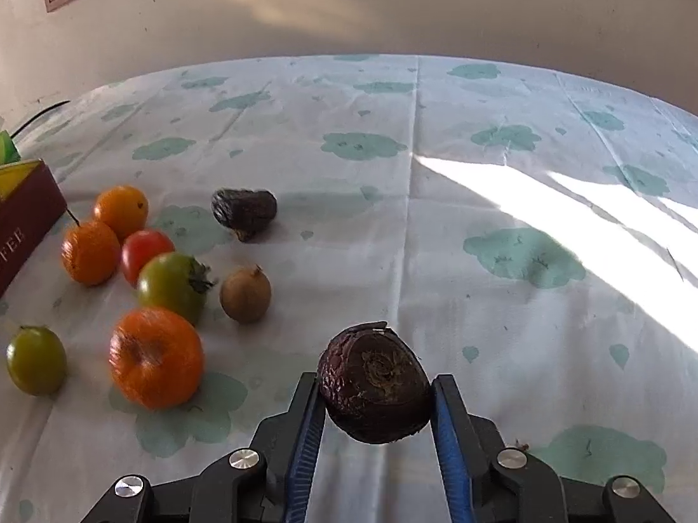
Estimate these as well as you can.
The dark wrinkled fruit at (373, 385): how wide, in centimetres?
Approximately 3.0 centimetres.
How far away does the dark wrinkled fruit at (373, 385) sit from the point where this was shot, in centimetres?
Approximately 10.6 centimetres.
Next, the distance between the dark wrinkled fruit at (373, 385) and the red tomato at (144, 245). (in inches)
Approximately 6.0 inches.
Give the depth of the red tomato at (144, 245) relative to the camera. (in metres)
Approximately 0.181 metres.
